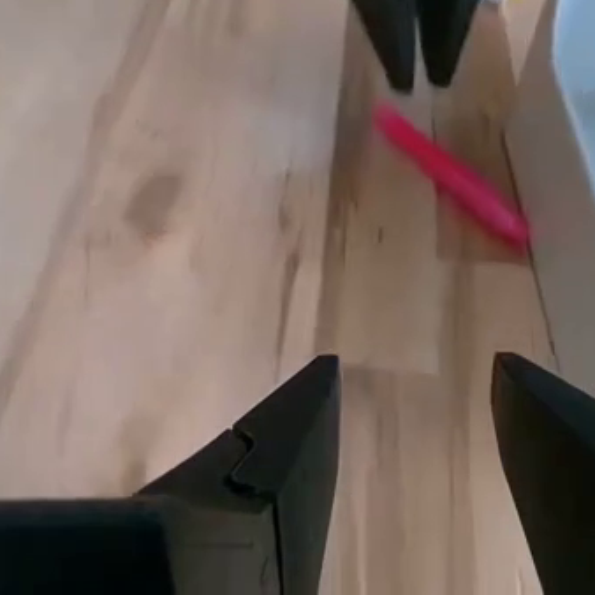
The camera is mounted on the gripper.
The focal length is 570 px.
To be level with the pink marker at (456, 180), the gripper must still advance 5.5 inches.
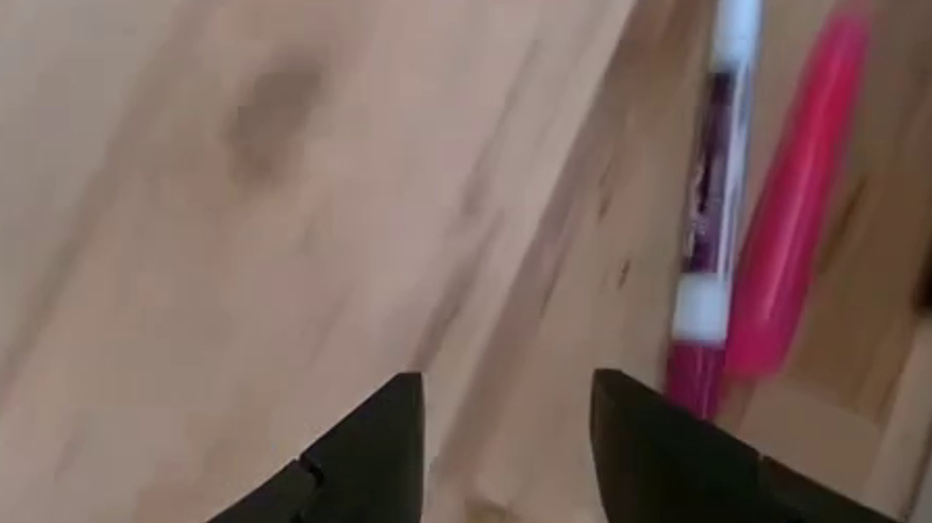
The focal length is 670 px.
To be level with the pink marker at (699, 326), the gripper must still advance 1.2 inches.
